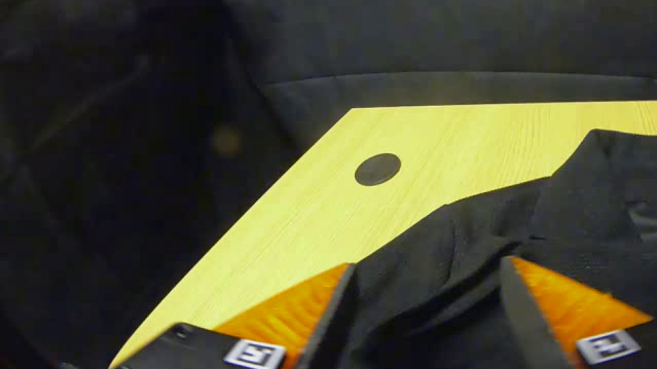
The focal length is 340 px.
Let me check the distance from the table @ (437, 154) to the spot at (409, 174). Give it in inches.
Approximately 1.5 inches.

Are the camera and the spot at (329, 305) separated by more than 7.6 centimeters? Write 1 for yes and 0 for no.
1

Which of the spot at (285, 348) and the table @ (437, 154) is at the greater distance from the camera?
The table @ (437, 154) is further.

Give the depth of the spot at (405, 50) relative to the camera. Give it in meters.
The depth is 0.538 meters.

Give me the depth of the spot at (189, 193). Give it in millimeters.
Estimated at 954 millimeters.

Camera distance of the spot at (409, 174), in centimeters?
30.7 centimeters from the camera.

